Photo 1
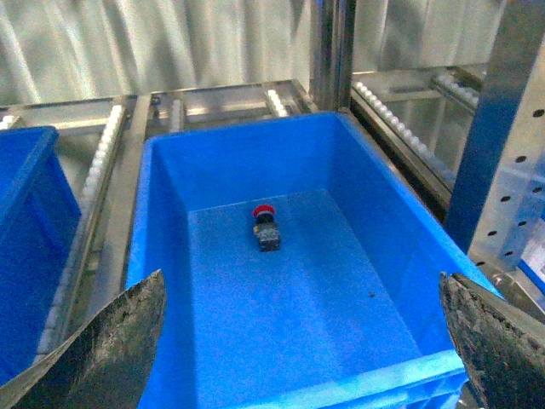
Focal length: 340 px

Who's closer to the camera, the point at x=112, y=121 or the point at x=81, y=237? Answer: the point at x=81, y=237
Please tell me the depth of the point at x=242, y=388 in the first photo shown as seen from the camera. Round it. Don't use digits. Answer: forty centimetres
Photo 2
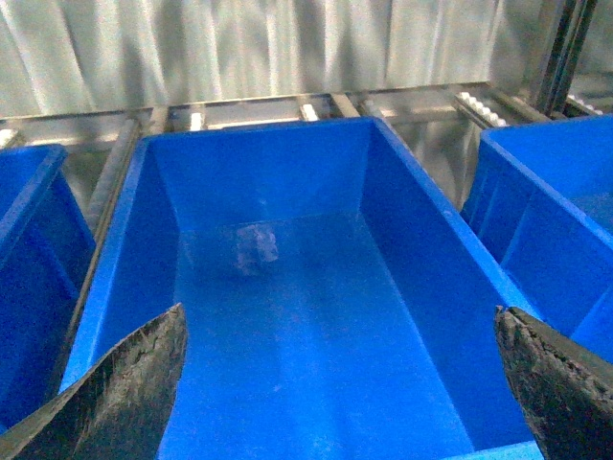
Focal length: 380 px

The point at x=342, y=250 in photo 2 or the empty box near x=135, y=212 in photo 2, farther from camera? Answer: the point at x=342, y=250 in photo 2
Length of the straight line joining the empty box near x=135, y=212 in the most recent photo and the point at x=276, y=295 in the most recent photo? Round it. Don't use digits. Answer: twenty-two centimetres
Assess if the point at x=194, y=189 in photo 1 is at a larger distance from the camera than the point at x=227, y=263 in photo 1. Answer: yes
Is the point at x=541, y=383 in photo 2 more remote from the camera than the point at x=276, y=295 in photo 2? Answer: no
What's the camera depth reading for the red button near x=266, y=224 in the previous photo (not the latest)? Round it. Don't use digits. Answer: fifty-eight centimetres
